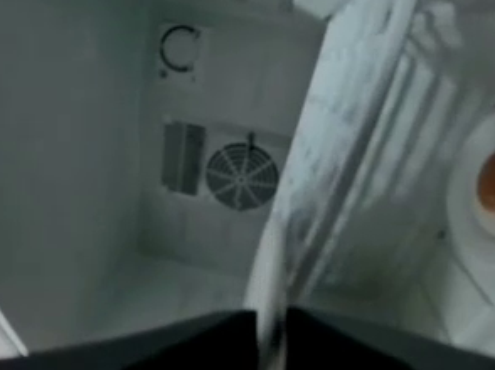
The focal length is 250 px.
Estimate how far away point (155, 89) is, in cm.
24.8
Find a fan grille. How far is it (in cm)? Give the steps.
Pixel: (243, 172)
Opposite edges: (218, 200), (265, 153)
Span in the image = √((265 - 218)² + (200 - 153)²) = 66 px
Actual span ≈ 7.9 cm
Distance = focal length · actual span / span in the image = 250 · 7.9 / 66 = 29.9 cm
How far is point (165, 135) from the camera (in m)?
0.27
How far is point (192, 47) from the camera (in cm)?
22.8
